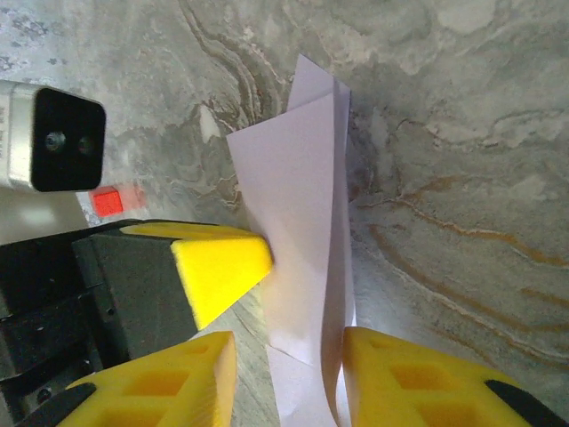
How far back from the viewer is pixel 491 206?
0.069 m

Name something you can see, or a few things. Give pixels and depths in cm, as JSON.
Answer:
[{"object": "paper", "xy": [298, 205], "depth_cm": 12.1}]

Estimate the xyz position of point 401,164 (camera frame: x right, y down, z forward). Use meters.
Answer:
(0.028, -0.012, 0.084)

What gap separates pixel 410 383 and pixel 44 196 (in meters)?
0.167

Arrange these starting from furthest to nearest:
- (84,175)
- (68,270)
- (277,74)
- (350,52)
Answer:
(84,175) → (68,270) → (277,74) → (350,52)

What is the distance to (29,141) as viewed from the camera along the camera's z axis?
0.446ft

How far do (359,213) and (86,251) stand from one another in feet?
0.354

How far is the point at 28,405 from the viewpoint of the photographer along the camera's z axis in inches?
4.72

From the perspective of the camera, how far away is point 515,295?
0.070 meters

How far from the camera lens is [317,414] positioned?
0.153m

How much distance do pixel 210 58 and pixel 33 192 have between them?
0.306 feet

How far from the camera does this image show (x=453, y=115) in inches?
2.77

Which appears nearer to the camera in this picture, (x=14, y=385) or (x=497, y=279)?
(x=497, y=279)

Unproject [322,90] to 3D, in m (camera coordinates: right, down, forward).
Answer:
(0.010, -0.035, 0.099)

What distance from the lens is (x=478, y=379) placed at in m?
0.063

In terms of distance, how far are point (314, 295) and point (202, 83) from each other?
110mm

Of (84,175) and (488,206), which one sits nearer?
(488,206)

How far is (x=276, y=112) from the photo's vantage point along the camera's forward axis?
0.394ft
